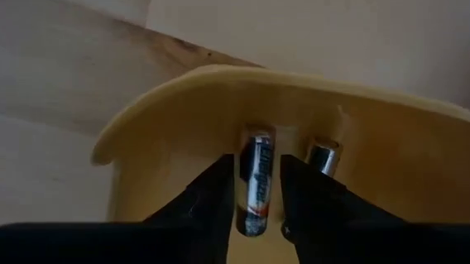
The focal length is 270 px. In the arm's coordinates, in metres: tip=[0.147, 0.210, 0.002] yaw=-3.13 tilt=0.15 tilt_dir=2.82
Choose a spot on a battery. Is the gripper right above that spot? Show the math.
Battery: pixel (257, 135)
Where the gripper would land: (259, 162)
Error right in the picture ≈ -0.003 m
Error up in the picture ≈ 0.015 m
Picture right, in the arm's axes = (cos(yaw), sin(yaw)) = (cos(-3.13), sin(-3.13)) = (-1.000, -0.012)
Picture up, in the arm's axes = (-sin(yaw), cos(yaw)) = (0.012, -1.000)
Move = error right * picture right + error up * picture up = -0.003 * (-1.000, -0.012) + 0.015 * (0.012, -1.000) = (0.003, -0.015) m
Goal = tip + move = (0.147, 0.210) + (0.003, -0.015) = (0.150, 0.195) m
Distance to move = sqrt(0.003^2 + (-0.015)^2) = 0.015 m
Lined up (within 0.02 m)? 0.015 < 0.02, so yes
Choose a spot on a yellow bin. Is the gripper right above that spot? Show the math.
Yellow bin: pixel (215, 108)
Where the gripper would land: (259, 162)
Error right in the picture ≈ -0.017 m
Error up in the picture ≈ 0.021 m
Picture right, in the arm's axes = (cos(yaw), sin(yaw)) = (cos(-3.13), sin(-3.13)) = (-1.000, -0.012)
Picture up, in the arm's axes = (-sin(yaw), cos(yaw)) = (0.012, -1.000)
Move = error right * picture right + error up * picture up = -0.017 * (-1.000, -0.012) + 0.021 * (0.012, -1.000) = (0.017, -0.021) m
Goal = tip + move = (0.147, 0.210) + (0.017, -0.021) = (0.164, 0.189) m
Distance to move = sqrt(0.017^2 + (-0.021)^2) = 0.027 m
Lined up (within 0.02 m)? 0.027 >= 0.02, so no
